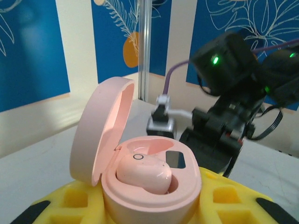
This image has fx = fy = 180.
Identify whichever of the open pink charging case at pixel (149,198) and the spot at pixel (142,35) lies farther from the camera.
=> The spot at pixel (142,35) lies farther out.
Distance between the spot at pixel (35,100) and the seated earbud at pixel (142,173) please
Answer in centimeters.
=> approx 62.7 cm
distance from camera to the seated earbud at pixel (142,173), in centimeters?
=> Estimated at 6.6 cm.
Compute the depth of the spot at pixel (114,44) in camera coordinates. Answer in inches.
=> Around 29.9 in.
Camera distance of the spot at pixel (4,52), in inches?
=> 18.8 in or so.
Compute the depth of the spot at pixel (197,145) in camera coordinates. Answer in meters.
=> Estimated at 0.214 m.
